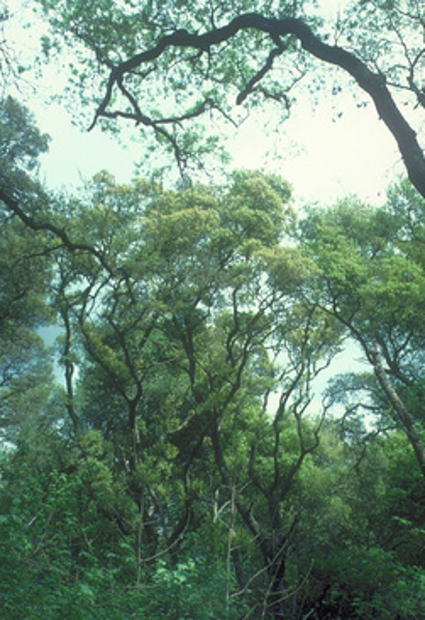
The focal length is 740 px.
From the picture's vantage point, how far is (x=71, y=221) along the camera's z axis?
20.2 meters

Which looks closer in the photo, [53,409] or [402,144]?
[402,144]

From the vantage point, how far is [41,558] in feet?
31.1

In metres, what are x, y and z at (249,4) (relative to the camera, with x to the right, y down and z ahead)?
(0.56, -4.51, 11.25)

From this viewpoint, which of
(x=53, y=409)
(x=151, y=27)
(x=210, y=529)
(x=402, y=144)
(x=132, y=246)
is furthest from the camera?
(x=53, y=409)

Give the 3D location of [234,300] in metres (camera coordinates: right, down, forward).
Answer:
(0.61, -0.25, 20.39)

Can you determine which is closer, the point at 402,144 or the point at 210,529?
the point at 402,144

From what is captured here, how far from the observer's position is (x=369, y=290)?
13.2 meters

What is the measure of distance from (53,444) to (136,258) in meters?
5.86

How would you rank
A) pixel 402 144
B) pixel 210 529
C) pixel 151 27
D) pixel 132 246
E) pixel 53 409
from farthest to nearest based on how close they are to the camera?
pixel 53 409 → pixel 132 246 → pixel 210 529 → pixel 151 27 → pixel 402 144

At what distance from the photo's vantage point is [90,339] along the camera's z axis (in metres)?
21.4

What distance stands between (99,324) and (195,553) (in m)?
10.1

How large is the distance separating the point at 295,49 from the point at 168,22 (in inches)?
74.0

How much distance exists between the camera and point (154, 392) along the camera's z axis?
23.2m

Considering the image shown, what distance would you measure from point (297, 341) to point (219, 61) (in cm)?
1102

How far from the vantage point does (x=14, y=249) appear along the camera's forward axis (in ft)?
73.1

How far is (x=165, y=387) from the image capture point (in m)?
23.0

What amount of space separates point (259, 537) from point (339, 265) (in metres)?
7.68

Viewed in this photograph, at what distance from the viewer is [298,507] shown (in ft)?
70.1

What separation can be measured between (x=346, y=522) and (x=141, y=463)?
637 cm

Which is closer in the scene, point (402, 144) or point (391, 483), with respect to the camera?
point (402, 144)

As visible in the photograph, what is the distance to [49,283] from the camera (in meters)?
23.5

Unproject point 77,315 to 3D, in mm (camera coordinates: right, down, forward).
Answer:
(-4124, 202, 22960)
